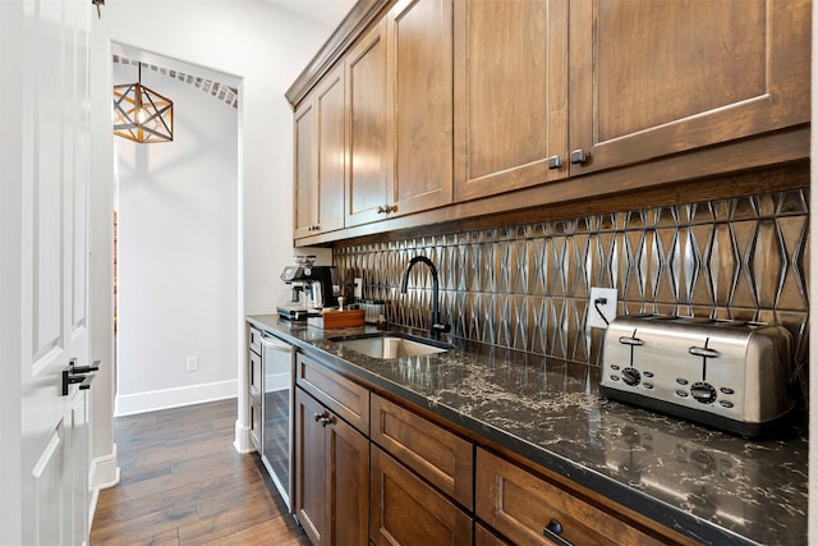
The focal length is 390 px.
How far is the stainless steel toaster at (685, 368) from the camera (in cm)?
74.2
